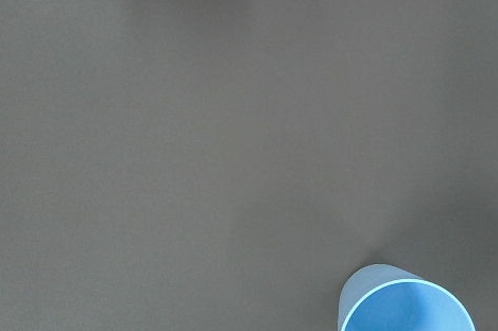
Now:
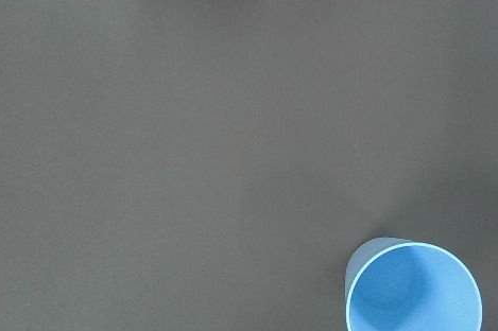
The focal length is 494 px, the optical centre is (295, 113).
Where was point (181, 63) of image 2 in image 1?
[166, 85]
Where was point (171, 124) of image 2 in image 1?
[157, 149]
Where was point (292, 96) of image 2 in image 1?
[282, 117]
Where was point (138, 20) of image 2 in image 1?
[122, 41]
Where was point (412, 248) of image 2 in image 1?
[407, 275]
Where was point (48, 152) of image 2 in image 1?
[30, 179]
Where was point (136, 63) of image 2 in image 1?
[120, 85]
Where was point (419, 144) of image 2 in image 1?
[414, 166]
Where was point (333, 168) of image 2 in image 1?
[325, 192]
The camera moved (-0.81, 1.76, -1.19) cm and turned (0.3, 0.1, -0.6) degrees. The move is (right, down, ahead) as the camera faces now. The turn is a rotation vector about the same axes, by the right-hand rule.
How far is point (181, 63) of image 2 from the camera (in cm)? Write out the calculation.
Same point in image 1: (166, 85)
Lens distortion: small
Corrected for the turn = (166, 85) rotated by (-0.3, -0.1, 0.6) degrees = (165, 86)
Shift in y = 86 - 63 = 23 px
Pixels from centre = 86 - 113 = -27 px
Depth = (focal length * move down - pixels from centre * move ahead) / shift = (494 * 1.76 - (-27) * (-1.19)) / 23 = (869.44 - 32.13) / 23 = 837.31 / 23 = 36.4 cm
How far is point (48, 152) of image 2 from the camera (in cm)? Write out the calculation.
Same point in image 1: (30, 179)
Lens distortion: small
Corrected for the turn = (30, 179) rotated by (-0.3, -0.1, 0.6) degrees = (28, 179)
Shift in y = 179 - 152 = 27 px
Pixels from centre = 179 - 113 = 66 px
Depth = (focal length * move down - pixels from centre * move ahead) / shift = (494 * 1.76 - 66 * (-1.19)) / 27 = (869.44 - (-78.54)) / 27 = 947.98 / 27 = 35.1 cm
